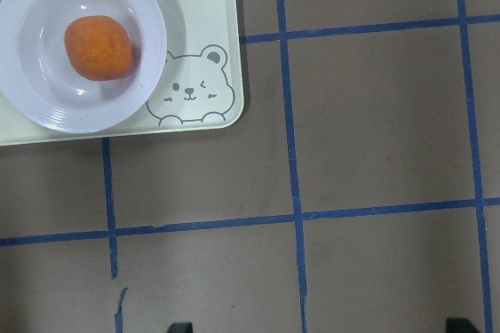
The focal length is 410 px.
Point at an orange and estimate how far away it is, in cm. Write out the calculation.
Position in the image: (98, 43)
Edge pixels: (66, 52), (130, 44)
Span in pixels = √((130 - 66)² + (52 - 44)²) = 64 px
Real span ≈ 7.2 cm
Distance = focal length × real span / span in pixels = 410 × 7.2 / 64 = 46.1 cm
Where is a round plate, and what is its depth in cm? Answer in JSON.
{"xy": [40, 83], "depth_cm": 53.1}
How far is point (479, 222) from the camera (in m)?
0.540
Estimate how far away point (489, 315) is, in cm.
53.9
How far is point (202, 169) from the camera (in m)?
0.539
